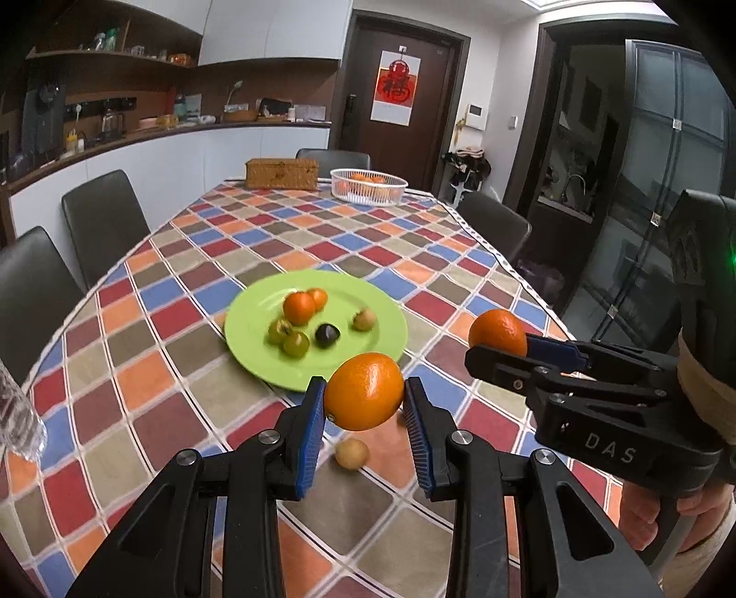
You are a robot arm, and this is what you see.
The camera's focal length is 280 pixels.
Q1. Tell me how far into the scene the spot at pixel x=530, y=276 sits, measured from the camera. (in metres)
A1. Around 1.923 m.

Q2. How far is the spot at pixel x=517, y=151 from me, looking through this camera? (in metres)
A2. Around 1.503 m.

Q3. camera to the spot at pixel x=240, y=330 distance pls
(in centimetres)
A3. Around 30.4 cm.

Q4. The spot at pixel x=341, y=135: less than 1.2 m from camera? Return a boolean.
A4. False

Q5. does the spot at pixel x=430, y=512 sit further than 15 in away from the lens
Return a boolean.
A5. False

